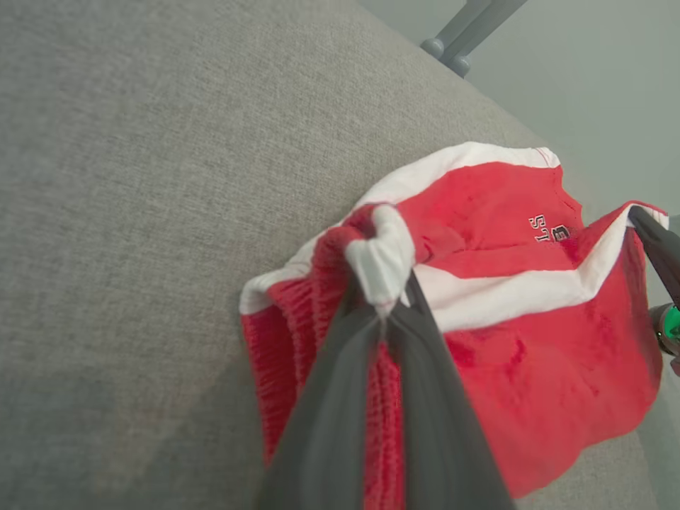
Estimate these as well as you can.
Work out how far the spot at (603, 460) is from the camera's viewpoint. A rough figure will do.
~8 in

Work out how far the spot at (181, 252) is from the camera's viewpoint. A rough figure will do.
~5 in

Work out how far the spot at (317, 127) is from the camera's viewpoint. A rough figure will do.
~7 in

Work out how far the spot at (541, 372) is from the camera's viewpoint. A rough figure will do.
~7 in

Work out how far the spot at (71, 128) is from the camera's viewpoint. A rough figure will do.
~5 in

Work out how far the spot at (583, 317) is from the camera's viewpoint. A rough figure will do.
~8 in

